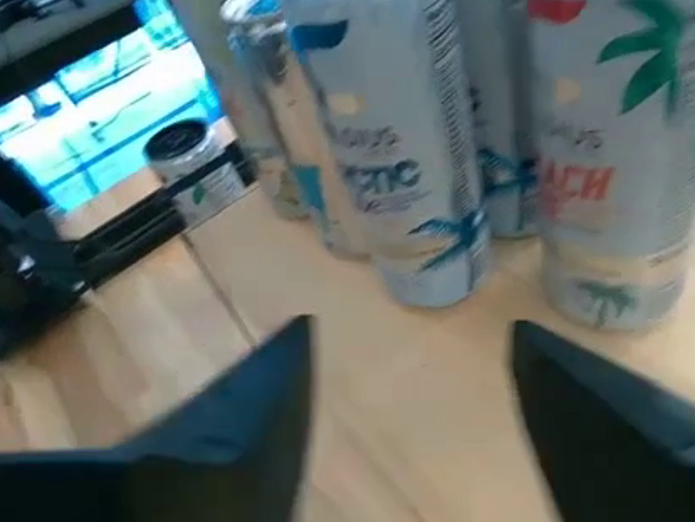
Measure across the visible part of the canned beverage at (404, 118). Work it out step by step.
Real span ≈ 5.1 cm
Opposite edges: (333, 130), (469, 108)
Apparent span = √((469 − 333)² + (130 − 108)²) = 138 px
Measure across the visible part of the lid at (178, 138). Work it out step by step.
Real span ≈ 5.4 cm
Opposite edges: (146, 155), (207, 124)
Apparent span = √((207 − 146)² + (155 − 124)²) = 68 px
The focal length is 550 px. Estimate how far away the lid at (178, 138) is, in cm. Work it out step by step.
Distance = focal length × real span / apparent span = 550 × 5.4 / 68 = 43.7 cm
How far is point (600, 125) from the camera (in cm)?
16.7
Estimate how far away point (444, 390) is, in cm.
22.8
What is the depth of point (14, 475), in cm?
3.4
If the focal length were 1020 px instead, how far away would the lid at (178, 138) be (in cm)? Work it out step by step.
Distance = focal length × real span / apparent span = 1020 × 5.4 / 68 = 81.0 cm
